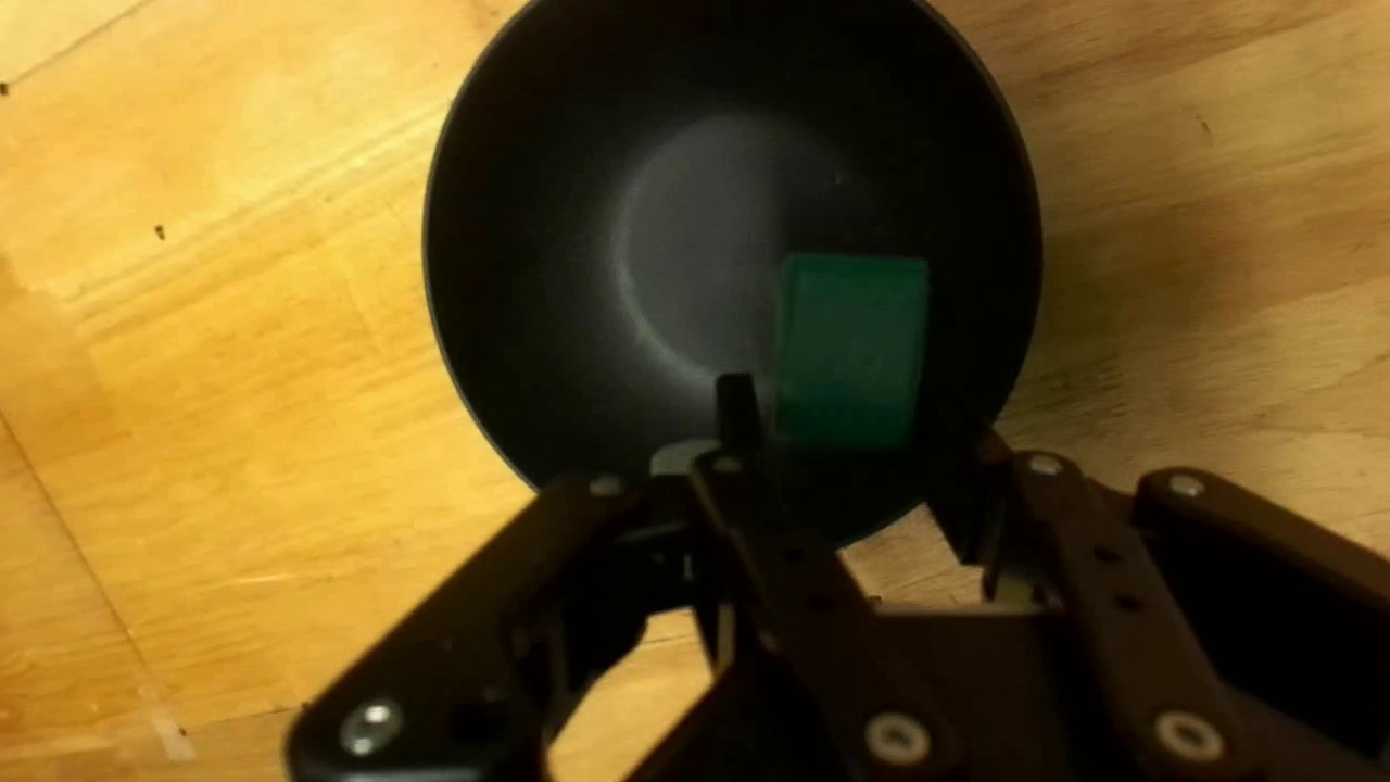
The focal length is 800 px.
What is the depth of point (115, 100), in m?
0.334
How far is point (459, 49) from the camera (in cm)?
29.2
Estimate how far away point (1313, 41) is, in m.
0.225
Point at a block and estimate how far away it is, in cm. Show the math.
Position in the image: (853, 354)
Opposite edges: (840, 451), (858, 255)
Size in the image = √((858 − 840)² + (451 − 255)²) = 197 px
Real size ≈ 4.0 cm
Distance from the camera = focal length × real size / size in the image = 800 × 4.0 / 197 = 16.2 cm
